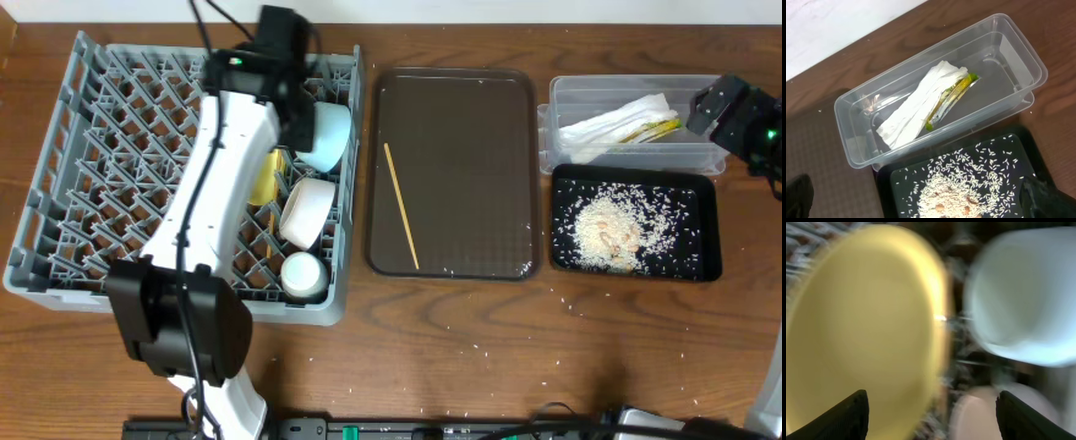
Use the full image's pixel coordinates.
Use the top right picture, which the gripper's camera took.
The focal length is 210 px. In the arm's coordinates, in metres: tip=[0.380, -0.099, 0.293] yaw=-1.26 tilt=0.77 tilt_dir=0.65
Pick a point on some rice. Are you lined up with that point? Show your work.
Rice: at (960, 198)
Spot straight below the gripper: (965, 182)
Error right in the picture ≈ -0.010 m
Error up in the picture ≈ -0.026 m
Picture right, in the arm's axes = (cos(yaw), sin(yaw)) = (cos(-1.26), sin(-1.26)) = (0.306, -0.952)
Picture up, in the arm's axes = (-sin(yaw), cos(yaw)) = (0.952, 0.306)
Move = error right × picture right + error up × picture up = -0.010 × (0.306, -0.952) + (-0.026) × (0.952, 0.306) = (-0.028, 0.002) m
Target = tip + move = (0.380, -0.099) + (-0.028, 0.002) = (0.352, -0.097) m
Length of the move = √((-0.028)² + 0.002²) = 0.028 m
Lined up (within 0.02 m)? 0.028 ≥ 0.02, so no
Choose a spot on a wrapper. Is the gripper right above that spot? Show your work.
Wrapper: at (953, 97)
Spot straight below the gripper: (965, 182)
Error right in the picture ≈ -0.010 m
Error up in the picture ≈ 0.148 m
Picture right, in the arm's axes = (cos(yaw), sin(yaw)) = (cos(-1.26), sin(-1.26)) = (0.306, -0.952)
Picture up, in the arm's axes = (-sin(yaw), cos(yaw)) = (0.952, 0.306)
Move = error right × picture right + error up × picture up = -0.010 × (0.306, -0.952) + 0.148 × (0.952, 0.306) = (0.138, 0.055) m
Target = tip + move = (0.380, -0.099) + (0.138, 0.055) = (0.518, -0.044) m
Length of the move = √(0.138² + 0.055²) = 0.149 m
Lined up (within 0.02 m)? 0.149 ≥ 0.02, so no
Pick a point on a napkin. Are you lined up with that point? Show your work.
Napkin: at (915, 106)
Spot straight below the gripper: (965, 182)
Error right in the picture ≈ -0.083 m
Error up in the picture ≈ 0.139 m
Picture right, in the arm's axes = (cos(yaw), sin(yaw)) = (cos(-1.26), sin(-1.26)) = (0.306, -0.952)
Picture up, in the arm's axes = (-sin(yaw), cos(yaw)) = (0.952, 0.306)
Move = error right × picture right + error up × picture up = -0.083 × (0.306, -0.952) + 0.139 × (0.952, 0.306) = (0.107, 0.122) m
Target = tip + move = (0.380, -0.099) + (0.107, 0.122) = (0.487, 0.023) m
Length of the move = √(0.107² + 0.122²) = 0.162 m
Lined up (within 0.02 m)? 0.162 ≥ 0.02, so no
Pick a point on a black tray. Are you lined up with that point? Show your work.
Black tray: at (902, 194)
Spot straight below the gripper: (965, 182)
Error right in the picture ≈ -0.117 m
Error up in the picture ≈ -0.022 m
Picture right, in the arm's axes = (cos(yaw), sin(yaw)) = (cos(-1.26), sin(-1.26)) = (0.306, -0.952)
Picture up, in the arm's axes = (-sin(yaw), cos(yaw)) = (0.952, 0.306)
Move = error right × picture right + error up × picture up = -0.117 × (0.306, -0.952) + (-0.022) × (0.952, 0.306) = (-0.057, 0.105) m
Target = tip + move = (0.380, -0.099) + (-0.057, 0.105) = (0.323, 0.006) m
Length of the move = √((-0.057)² + 0.105²) = 0.119 m
Lined up (within 0.02 m)? 0.119 ≥ 0.02, so no
